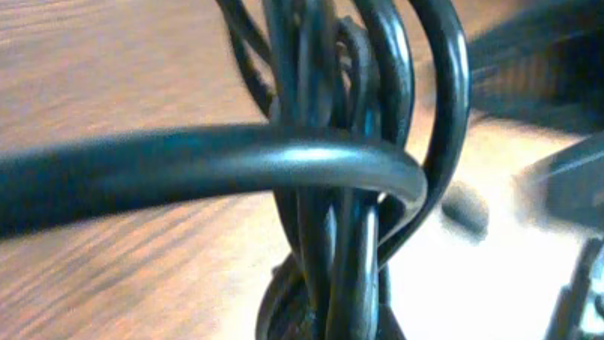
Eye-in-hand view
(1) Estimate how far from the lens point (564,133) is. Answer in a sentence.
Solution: Point (564,133) sits about 17.2 cm away.
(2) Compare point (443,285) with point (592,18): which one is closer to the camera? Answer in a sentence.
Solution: Point (592,18) is closer.
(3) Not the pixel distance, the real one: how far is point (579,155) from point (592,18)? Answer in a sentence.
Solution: My estimate is 8.7 cm.
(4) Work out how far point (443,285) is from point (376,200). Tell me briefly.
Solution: Roughly 38.7 cm.
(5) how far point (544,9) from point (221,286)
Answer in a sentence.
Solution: I get 26.0 cm.
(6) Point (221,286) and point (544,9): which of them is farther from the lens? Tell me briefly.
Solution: Probably point (221,286).
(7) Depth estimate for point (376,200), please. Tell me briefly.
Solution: About 8.1 cm.
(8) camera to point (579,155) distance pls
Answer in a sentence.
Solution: The depth is 9.5 cm.
